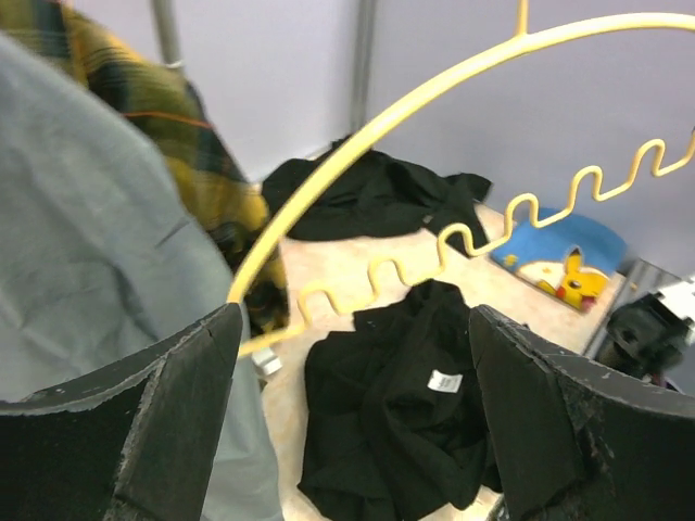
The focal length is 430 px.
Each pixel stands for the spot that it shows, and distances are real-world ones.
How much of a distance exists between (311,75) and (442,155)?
358 millimetres

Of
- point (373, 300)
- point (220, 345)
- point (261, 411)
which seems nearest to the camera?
point (220, 345)

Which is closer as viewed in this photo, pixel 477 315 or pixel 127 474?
pixel 127 474

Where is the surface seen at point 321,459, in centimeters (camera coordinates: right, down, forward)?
(-3.4, 21.8, 46.3)

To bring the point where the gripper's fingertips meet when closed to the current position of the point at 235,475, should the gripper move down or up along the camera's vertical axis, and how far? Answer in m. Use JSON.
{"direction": "down", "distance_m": 0.178}

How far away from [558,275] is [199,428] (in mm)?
765

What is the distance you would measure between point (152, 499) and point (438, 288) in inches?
25.84

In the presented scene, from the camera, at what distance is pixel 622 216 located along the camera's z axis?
2.717ft

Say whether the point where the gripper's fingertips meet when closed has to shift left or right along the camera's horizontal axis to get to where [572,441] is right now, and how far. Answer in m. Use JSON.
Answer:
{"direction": "right", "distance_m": 0.040}

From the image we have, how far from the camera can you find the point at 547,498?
0.089 meters

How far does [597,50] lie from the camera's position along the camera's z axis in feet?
2.343

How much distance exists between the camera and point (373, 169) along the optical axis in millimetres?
852

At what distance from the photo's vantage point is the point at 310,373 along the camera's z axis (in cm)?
56.1

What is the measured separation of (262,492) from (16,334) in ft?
0.897

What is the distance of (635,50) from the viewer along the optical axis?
682 millimetres

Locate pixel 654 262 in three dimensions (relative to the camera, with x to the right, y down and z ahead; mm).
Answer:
(595, 2, 829)

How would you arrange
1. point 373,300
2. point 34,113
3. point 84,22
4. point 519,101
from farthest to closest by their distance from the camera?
point 519,101 > point 373,300 > point 84,22 > point 34,113

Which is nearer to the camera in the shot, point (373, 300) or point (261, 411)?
point (261, 411)

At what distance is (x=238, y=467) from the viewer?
1.238 feet

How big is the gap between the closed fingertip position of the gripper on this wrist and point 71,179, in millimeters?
238

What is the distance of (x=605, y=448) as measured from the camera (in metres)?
0.068

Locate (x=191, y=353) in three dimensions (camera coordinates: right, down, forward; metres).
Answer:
(-0.040, 0.023, 0.106)

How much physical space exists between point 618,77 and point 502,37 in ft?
0.725

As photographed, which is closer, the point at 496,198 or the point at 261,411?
the point at 261,411

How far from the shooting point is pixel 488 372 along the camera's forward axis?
0.420ft

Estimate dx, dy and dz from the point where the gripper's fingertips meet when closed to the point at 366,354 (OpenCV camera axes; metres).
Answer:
(0.016, 0.101, 0.400)

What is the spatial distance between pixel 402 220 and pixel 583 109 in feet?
1.278
